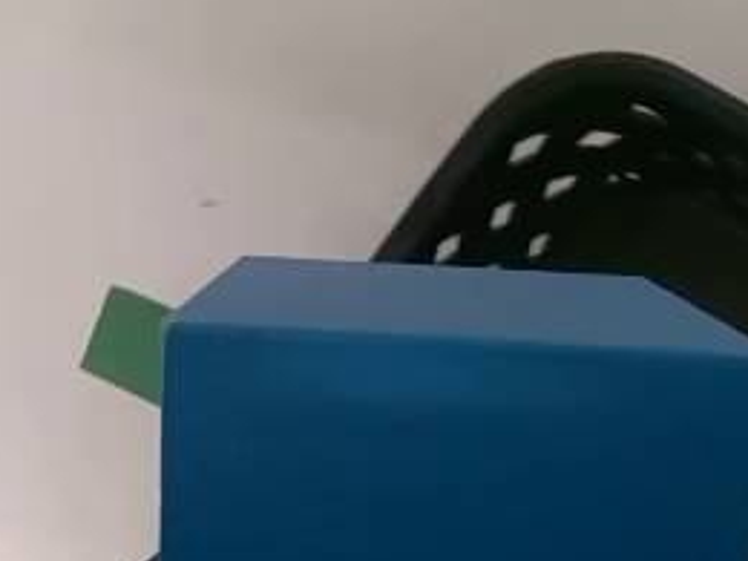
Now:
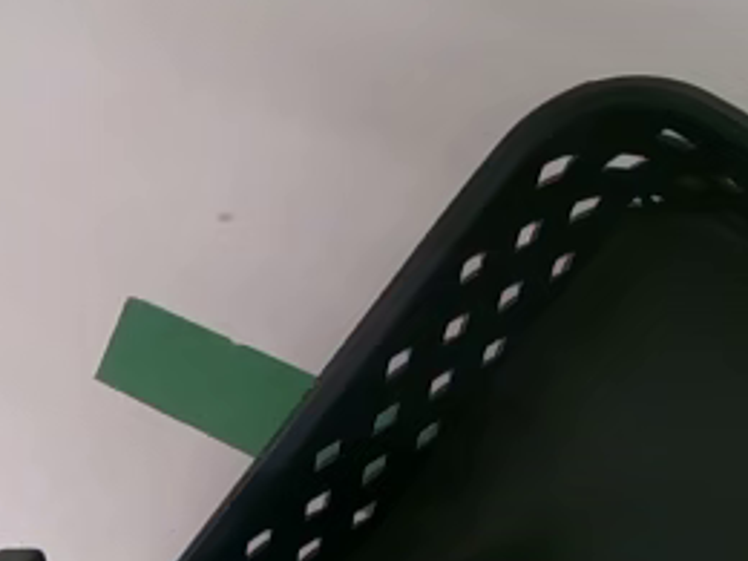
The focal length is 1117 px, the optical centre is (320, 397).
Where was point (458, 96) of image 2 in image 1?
[435, 77]
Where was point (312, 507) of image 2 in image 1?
moved
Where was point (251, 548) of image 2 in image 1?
moved
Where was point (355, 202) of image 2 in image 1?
[334, 186]
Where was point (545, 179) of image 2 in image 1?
[518, 158]
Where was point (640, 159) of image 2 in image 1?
[613, 136]
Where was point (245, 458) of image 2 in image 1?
hidden
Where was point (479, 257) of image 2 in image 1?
[453, 239]
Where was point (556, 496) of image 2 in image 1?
hidden
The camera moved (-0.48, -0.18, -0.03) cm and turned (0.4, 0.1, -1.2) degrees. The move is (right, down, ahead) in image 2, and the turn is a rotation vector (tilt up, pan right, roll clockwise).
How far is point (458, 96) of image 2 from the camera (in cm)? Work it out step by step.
Same point in image 1: (435, 77)
Lens distortion: small
Corrected for the turn = (435, 77) rotated by (-0.4, -0.1, 1.2) degrees = (439, 88)
Disparity in x = 439 − 458 = -19 px
Pixels from centre = 439 − 320 = 119 px
Depth = (focal length × move right − pixels from centre × move ahead) ÷ disparity = (1117 × (-0.48) − 119 × (-0.03)) ÷ (-19) = (-536.16 − (-3.57)) ÷ (-19) = -532.59 ÷ (-19) = 28.0 cm
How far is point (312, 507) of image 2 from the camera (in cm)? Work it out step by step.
Same point in image 1: it moved, so can't triangulate
Depth by eye ≈ 24.9 cm
